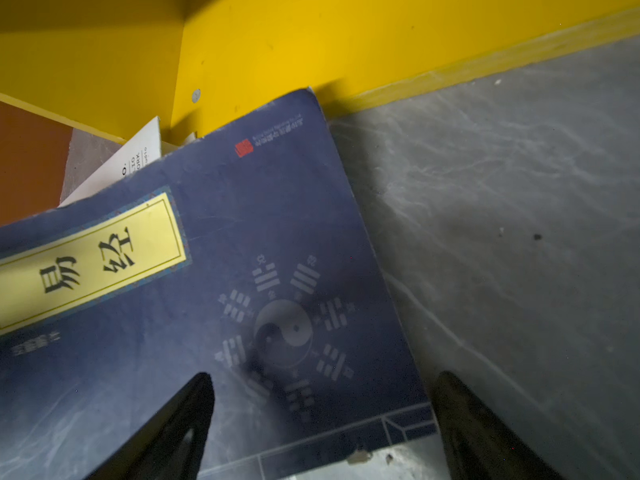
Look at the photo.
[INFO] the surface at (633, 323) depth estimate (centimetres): 7.5
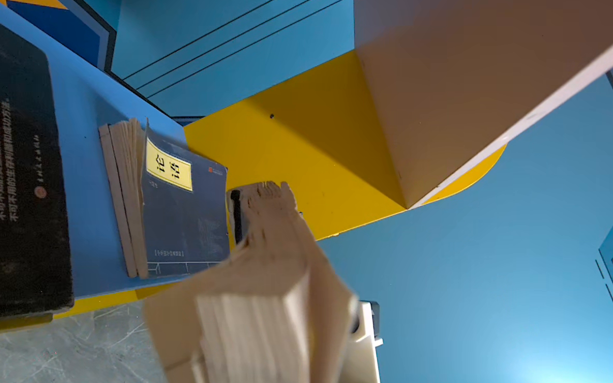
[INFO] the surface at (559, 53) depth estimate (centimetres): 10.6
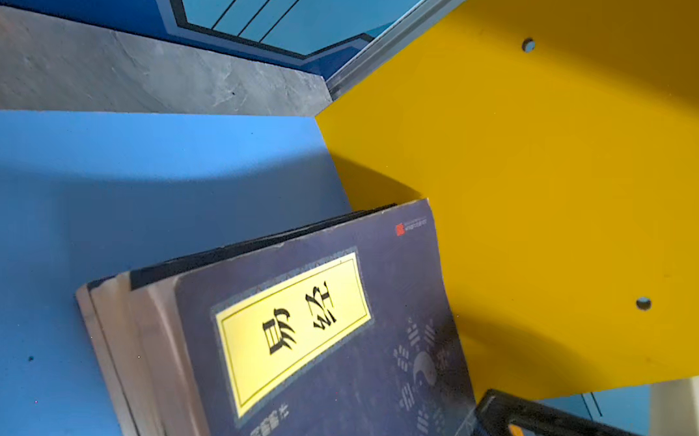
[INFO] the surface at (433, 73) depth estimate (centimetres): 25.6
